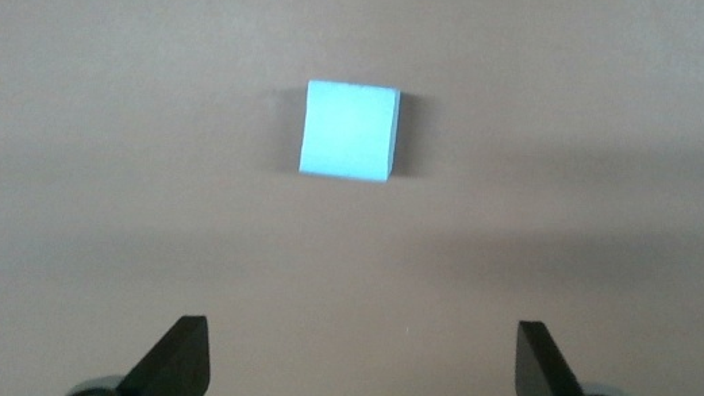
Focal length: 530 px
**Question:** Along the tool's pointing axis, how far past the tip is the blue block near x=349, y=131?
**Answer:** The blue block near x=349, y=131: 18.7 cm.

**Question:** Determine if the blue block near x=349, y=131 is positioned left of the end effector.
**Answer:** yes

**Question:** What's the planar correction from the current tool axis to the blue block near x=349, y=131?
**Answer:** The gripper should go 2.1 cm to the left and 6.0 cm up.

